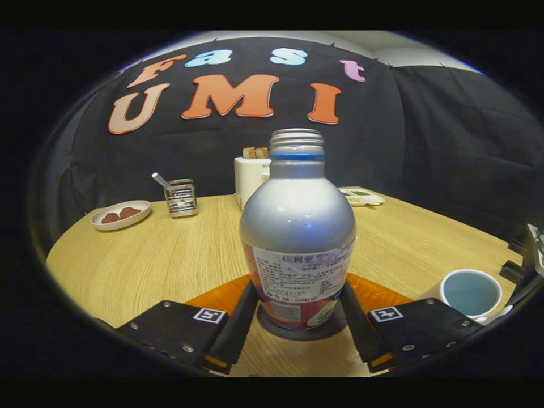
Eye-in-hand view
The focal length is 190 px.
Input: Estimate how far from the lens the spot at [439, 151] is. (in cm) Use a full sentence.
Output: From the viewpoint of this photo, the spot at [439, 151] is 55.0 centimetres away.
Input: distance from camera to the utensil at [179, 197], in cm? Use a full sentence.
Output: Looking through the camera, the utensil at [179, 197] is about 38.7 centimetres away.
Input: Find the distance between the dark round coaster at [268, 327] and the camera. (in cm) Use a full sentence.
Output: The dark round coaster at [268, 327] has a depth from the camera of 12.6 centimetres.
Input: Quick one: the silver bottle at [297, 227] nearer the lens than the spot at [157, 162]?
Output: Yes.
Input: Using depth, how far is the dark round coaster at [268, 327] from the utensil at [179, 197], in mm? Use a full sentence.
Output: The utensil at [179, 197] lies at a distance from the dark round coaster at [268, 327] of about 359 millimetres.
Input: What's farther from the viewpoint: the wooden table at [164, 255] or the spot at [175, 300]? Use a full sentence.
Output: Of the wooden table at [164, 255] and the spot at [175, 300], the more distant from the viewpoint is the wooden table at [164, 255].
